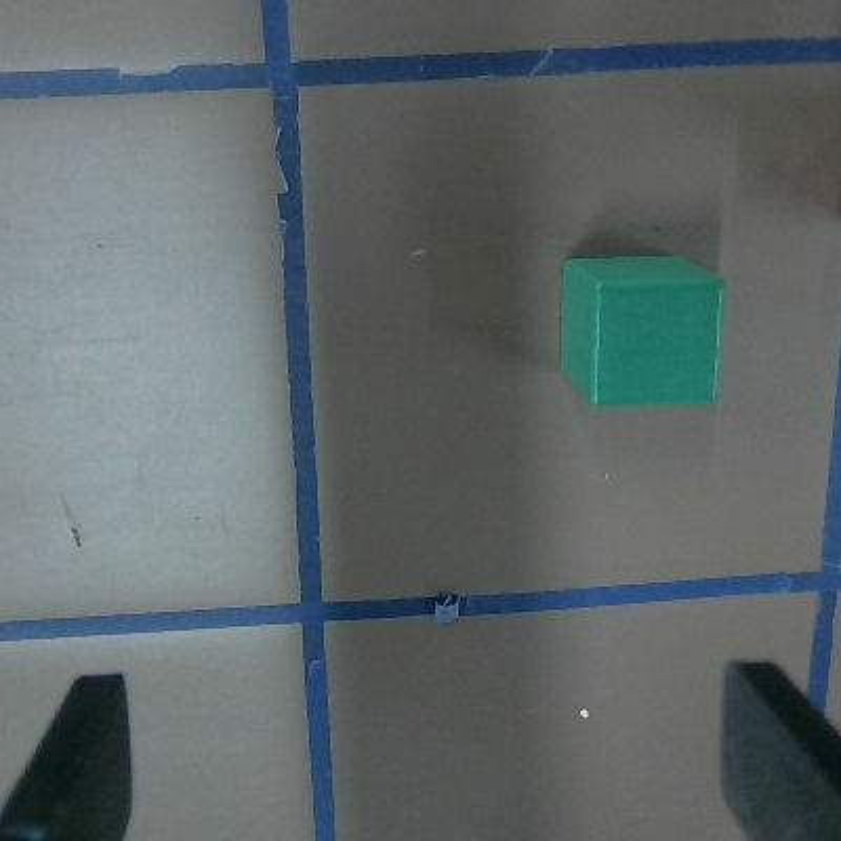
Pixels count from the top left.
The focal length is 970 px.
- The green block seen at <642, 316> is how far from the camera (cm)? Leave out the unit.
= 37.3
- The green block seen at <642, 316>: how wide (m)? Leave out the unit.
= 0.062
